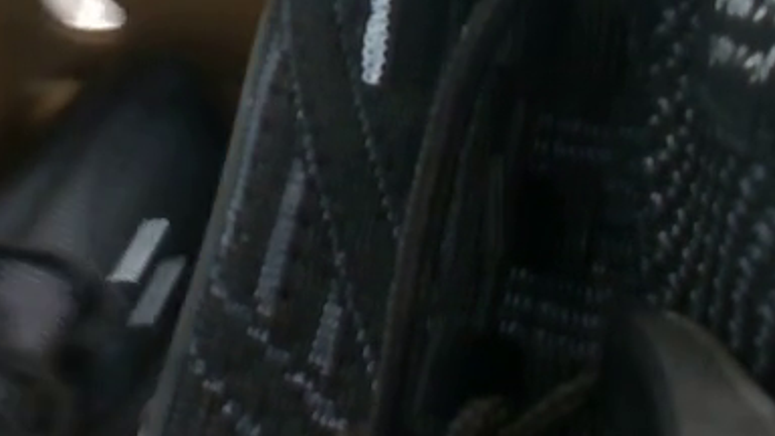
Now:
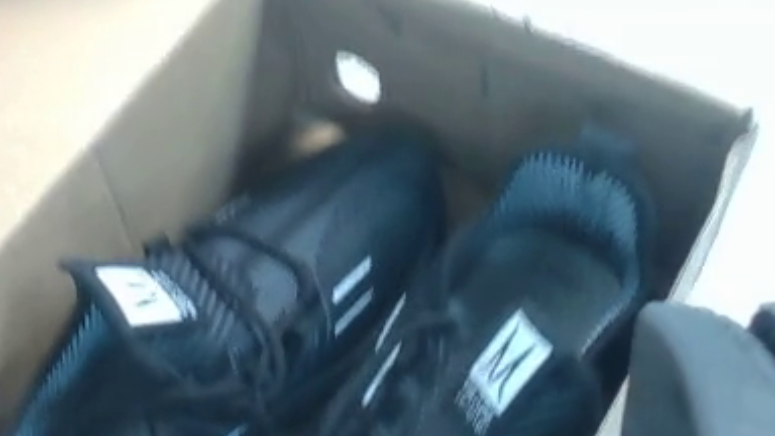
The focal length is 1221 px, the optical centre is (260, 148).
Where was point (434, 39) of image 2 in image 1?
out of view
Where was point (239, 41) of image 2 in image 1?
out of view
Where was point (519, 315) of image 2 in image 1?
hidden
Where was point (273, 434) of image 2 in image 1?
out of view
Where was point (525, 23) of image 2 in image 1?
out of view
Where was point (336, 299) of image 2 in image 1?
[131, 282]
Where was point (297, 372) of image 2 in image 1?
[100, 397]
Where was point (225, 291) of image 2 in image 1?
out of view
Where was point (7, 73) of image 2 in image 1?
out of view
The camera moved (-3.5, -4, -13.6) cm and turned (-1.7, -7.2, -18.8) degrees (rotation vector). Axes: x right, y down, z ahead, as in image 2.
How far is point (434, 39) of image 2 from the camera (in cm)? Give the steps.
Match in image 1: out of view, so can't triangulate
Estimated depth ≈ 51.0 cm
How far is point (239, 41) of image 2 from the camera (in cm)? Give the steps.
Match in image 1: out of view, so can't triangulate
Estimated depth ≈ 54.0 cm
